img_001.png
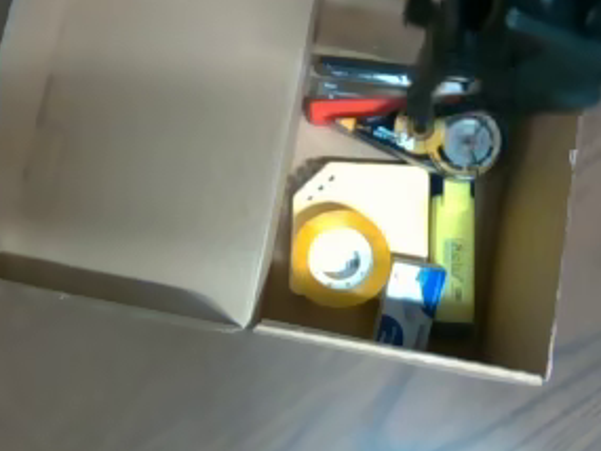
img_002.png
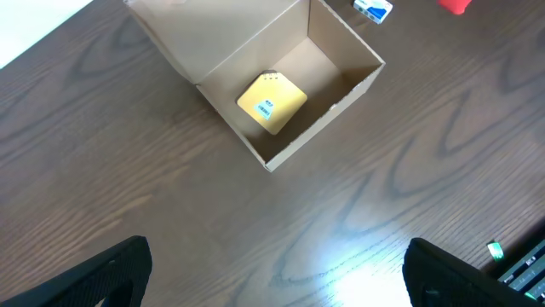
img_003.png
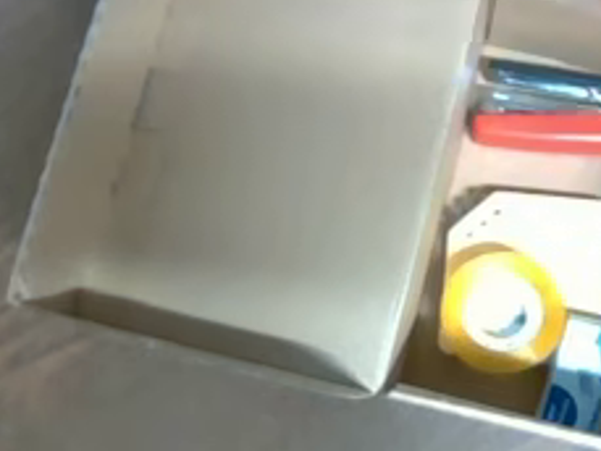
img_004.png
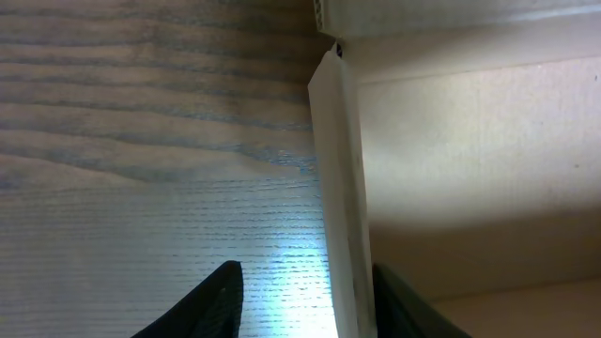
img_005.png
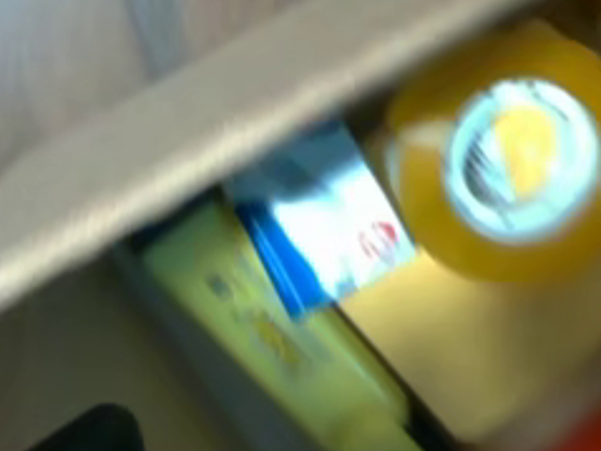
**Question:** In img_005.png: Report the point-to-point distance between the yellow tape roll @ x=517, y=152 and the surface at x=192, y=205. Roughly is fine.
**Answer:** Approximately 7 centimetres

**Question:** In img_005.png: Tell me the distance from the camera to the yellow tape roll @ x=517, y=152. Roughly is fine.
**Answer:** Approximately 17 centimetres

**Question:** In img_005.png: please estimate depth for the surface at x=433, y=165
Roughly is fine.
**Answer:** Approximately 17 centimetres

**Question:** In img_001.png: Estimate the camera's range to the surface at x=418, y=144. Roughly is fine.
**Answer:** Approximately 43 centimetres

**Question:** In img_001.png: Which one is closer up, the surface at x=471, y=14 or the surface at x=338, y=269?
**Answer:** The surface at x=471, y=14

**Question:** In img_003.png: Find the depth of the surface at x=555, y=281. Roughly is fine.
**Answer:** Approximately 39 centimetres

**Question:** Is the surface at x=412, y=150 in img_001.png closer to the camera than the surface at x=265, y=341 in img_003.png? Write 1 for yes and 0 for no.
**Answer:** 0

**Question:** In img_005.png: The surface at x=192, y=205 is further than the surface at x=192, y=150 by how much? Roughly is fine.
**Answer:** Approximately 9 centimetres

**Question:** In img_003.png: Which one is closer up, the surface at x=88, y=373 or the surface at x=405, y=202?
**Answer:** The surface at x=405, y=202

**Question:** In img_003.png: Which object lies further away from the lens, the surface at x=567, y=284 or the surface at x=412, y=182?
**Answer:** The surface at x=567, y=284

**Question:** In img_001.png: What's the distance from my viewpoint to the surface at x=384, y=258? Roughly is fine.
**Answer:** Approximately 40 centimetres

